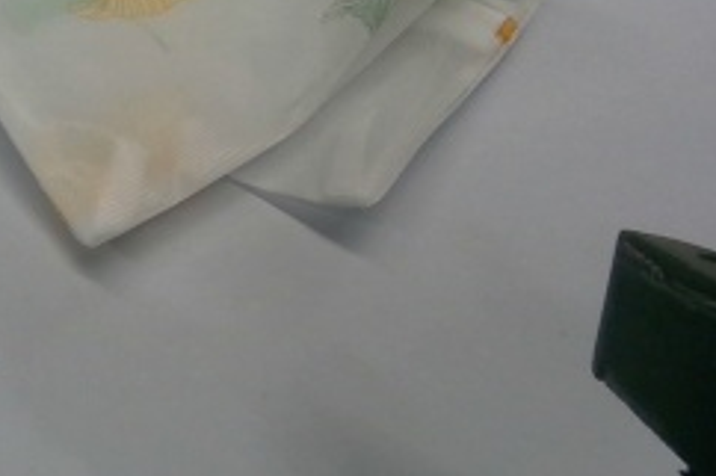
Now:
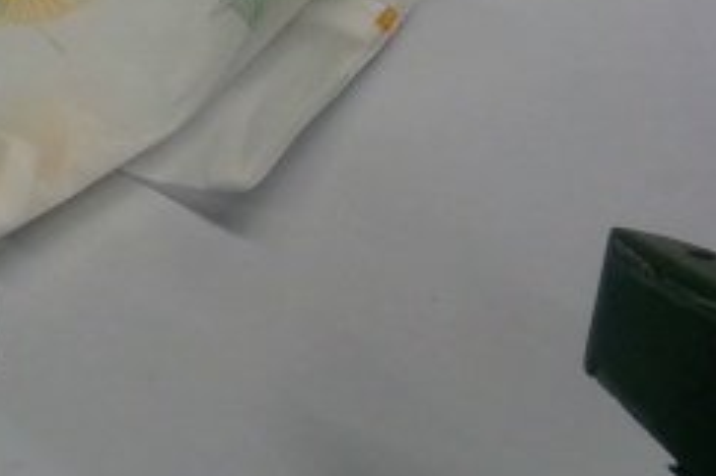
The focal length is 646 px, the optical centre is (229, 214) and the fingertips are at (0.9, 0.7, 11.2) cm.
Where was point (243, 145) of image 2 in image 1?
[362, 158]
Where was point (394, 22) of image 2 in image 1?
[514, 33]
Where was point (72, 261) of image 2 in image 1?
[180, 271]
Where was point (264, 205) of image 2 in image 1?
[382, 222]
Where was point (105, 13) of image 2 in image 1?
[209, 11]
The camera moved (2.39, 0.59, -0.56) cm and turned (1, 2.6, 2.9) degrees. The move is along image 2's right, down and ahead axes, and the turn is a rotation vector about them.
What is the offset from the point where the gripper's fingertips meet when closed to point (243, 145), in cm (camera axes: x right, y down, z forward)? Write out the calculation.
In image 1: (362, 158)
Lens distortion: small
Without the rotation = (362, 158) rotated by (-1, -2.6, -2.9) degrees = (329, 164)
Parallax in x = 329 − 243 = 86 px
Pixels from centre = 329 − 229 = 100 px
Depth = (focal length × move right − pixels from centre × move ahead) ÷ parallax = (646 × 2.39 − 100 × (-0.56)) ÷ 86 = (1543.94 − (-56)) ÷ 86 = 1599.94 ÷ 86 = 18.6 cm
Right of the camera = (x − centre x) × depth ÷ focal length = (243 − 229) × 18.6 ÷ 646 = 0.4 cm
Down from the camera = (y − centre y) × depth ÷ focal length = (145 − 214) × 18.6 ÷ 646 = -2.0 cm
From the fingertips = (right, down, depth) − fingertips = (0.4, -2.0, 18.6) − (0.9, 0.7, 11.2) = (-0.5, -2.7, 7.4) cm
Is that point where the fingertips would close? no
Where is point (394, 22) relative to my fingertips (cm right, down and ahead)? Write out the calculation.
In image 1: (514, 33)
Lens distortion: small
Without the rotation = (514, 33) rotated by (-1, -2.6, -2.9) degrees = (469, 35)
Parallax in x = 469 − 394 = 75 px
Pixels from centre = 469 − 229 = 240 px
Depth = (focal length × move right − pixels from centre × move ahead) ÷ parallax = (646 × 2.39 − 240 × (-0.56)) ÷ 75 = (1543.94 − (-134.4)) ÷ 75 = 1678.34 ÷ 75 = 22.4 cm
Right of the camera = (x − centre x) × depth ÷ focal length = (394 − 229) × 22.4 ÷ 646 = 5.7 cm
Down from the camera = (y − centre y) × depth ÷ focal length = (22 − 214) × 22.4 ÷ 646 = -6.7 cm
From the fingertips = (right, down, depth) − fingertips = (5.7, -6.7, 22.4) − (0.9, 0.7, 11.2) = (4.8, -7.4, 11.2) cm
Is that point where the fingertips would close? no
